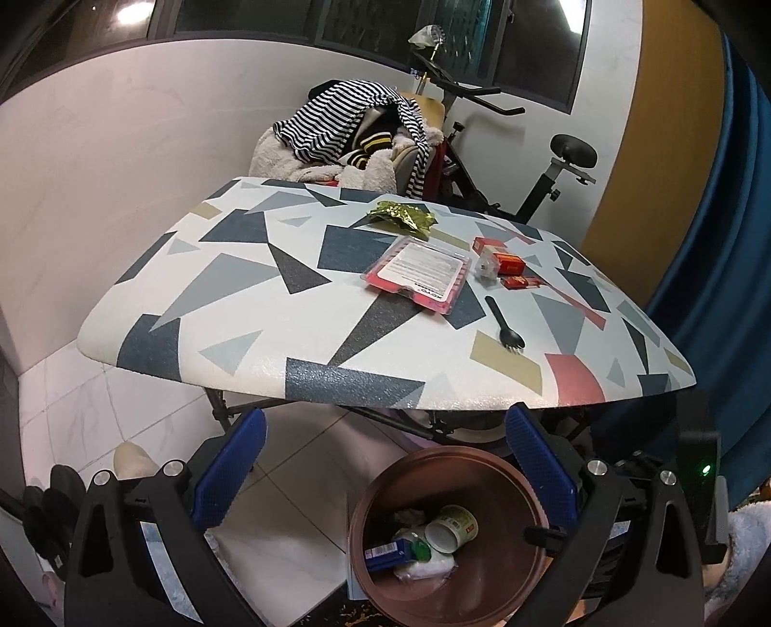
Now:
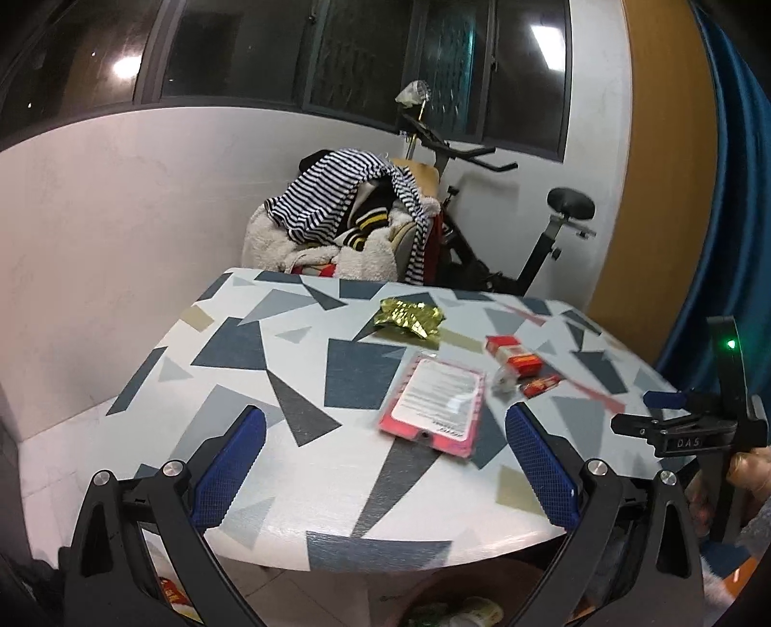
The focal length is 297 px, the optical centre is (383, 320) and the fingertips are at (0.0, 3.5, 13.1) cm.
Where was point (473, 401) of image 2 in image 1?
[455, 277]
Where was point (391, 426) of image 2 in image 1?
[376, 282]
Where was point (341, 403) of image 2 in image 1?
[333, 267]
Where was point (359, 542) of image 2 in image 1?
[336, 370]
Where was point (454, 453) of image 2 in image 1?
[433, 309]
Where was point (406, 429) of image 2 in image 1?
[389, 285]
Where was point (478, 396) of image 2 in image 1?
[460, 274]
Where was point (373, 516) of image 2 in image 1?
[351, 350]
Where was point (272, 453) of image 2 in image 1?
[265, 299]
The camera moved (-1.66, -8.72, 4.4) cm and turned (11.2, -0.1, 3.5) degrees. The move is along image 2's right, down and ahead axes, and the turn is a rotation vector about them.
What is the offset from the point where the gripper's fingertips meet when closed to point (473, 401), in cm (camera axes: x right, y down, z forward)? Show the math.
Same point in image 1: (455, 277)
Lens distortion: too large to triangulate
Depth ≈ 34.6 cm
Right of the camera ≈ 11.2 cm
Down from the camera ≈ 10.0 cm
From the fingertips = (right, down, depth) - fingertips = (11.2, 10.0, 34.6) - (0.0, 3.5, 13.1) = (11.2, 6.5, 21.5) cm
If I closed now, would that point be between the fingertips? no
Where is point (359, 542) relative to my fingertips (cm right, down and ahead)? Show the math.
Same point in image 1: (336, 370)
Lens distortion: too large to triangulate
Depth ≈ 19.1 cm
Right of the camera ≈ -1.9 cm
Down from the camera ≈ 17.9 cm
From the fingertips = (right, down, depth) - fingertips = (-1.9, 17.9, 19.1) - (0.0, 3.5, 13.1) = (-1.9, 14.4, 6.0) cm
If I closed now, would that point be between the fingertips? no
